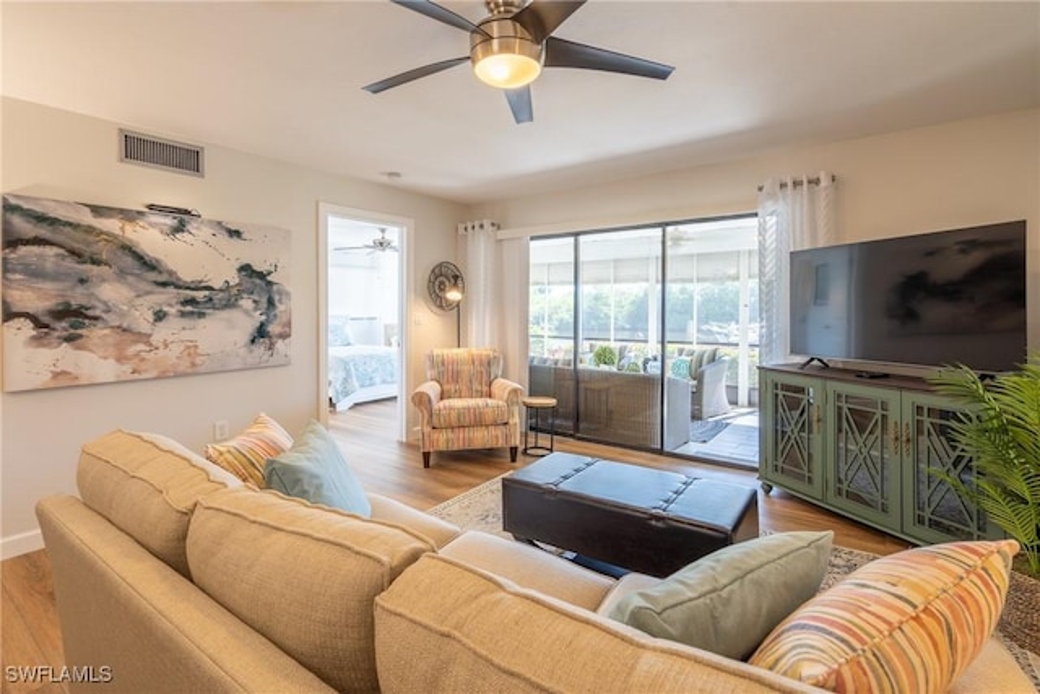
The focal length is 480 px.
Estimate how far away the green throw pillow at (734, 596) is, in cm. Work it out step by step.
Endpoints: (624, 624), (831, 531)
True size ≈ 37.9 cm
Size in the image = √((831 - 624)² + (624 - 531)²) = 227 px
Depth = focal length · true size / size in the image = 480 · 37.9 / 227 = 80.1 cm
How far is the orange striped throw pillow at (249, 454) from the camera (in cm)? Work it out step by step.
Endpoints: (206, 447), (265, 486)
True size ≈ 23.4 cm
Size in the image = √((265 - 206)² + (486 - 447)²) = 71 px
Depth = focal length · true size / size in the image = 480 · 23.4 / 71 = 158.2 cm
